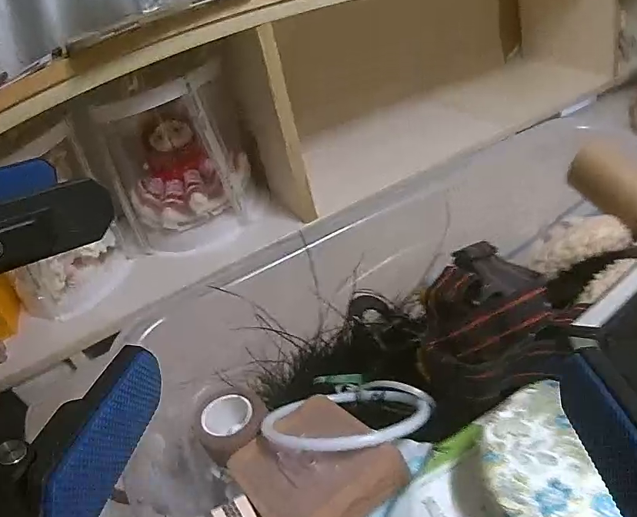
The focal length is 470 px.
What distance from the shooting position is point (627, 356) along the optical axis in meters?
0.167

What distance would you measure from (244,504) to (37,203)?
0.153 metres

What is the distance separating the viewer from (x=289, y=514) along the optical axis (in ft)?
0.579

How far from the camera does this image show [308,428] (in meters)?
0.218

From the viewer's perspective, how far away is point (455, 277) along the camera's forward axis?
23.8 cm

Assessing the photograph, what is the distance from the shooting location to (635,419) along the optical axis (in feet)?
0.243

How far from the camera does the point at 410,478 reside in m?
0.186

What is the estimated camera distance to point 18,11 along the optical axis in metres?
0.513

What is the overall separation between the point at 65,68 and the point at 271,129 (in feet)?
0.810

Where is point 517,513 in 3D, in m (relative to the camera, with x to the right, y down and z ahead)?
(0.070, 0.096, 0.147)

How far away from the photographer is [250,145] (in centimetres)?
62.3

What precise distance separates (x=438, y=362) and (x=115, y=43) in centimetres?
37.8

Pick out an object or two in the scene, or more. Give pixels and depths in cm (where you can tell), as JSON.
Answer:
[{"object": "white ring", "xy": [350, 424]}, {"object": "tape roll", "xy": [228, 415], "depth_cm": 24.4}, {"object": "clear plastic bin", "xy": [358, 216]}]

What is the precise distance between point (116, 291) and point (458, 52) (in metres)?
0.769

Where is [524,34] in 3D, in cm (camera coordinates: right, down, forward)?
(45.3, -49.6, 90.3)

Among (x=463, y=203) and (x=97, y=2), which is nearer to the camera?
(x=463, y=203)

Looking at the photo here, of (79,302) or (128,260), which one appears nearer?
(79,302)

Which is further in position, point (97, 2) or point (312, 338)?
point (97, 2)
